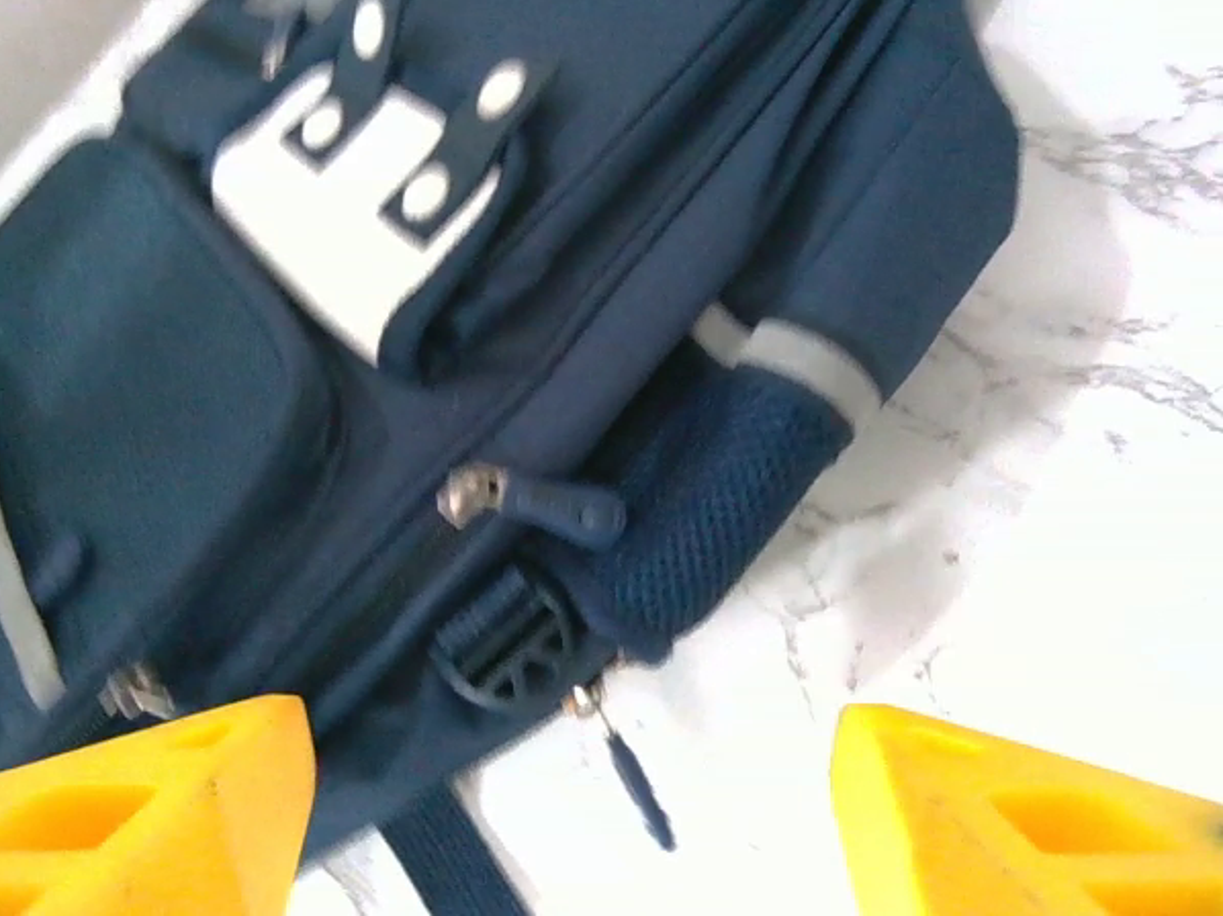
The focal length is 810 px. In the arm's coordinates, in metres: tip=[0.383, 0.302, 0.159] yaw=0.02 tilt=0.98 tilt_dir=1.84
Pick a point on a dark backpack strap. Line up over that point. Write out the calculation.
Dark backpack strap: pixel (434, 839)
Spot straight below the gripper: (757, 819)
Error right in the picture ≈ -0.093 m
Error up in the picture ≈ -0.004 m
Picture right, in the arm's axes = (cos(yaw), sin(yaw)) = (cos(0.02), sin(0.02)) = (1.000, 0.020)
Picture up, in the arm's axes = (-sin(yaw), cos(yaw)) = (-0.020, 1.000)
Move = error right × picture right + error up × picture up = -0.093 × (1.000, 0.020) + (-0.004) × (-0.020, 1.000) = (-0.093, -0.006) m
New position = tip + move = (0.383, 0.302) + (-0.093, -0.006) = (0.290, 0.296) m
Distance to move = √((-0.093)² + (-0.006)²) = 0.093 m
Lined up already (within 0.02 m)? 0.093 ≥ 0.02, so no
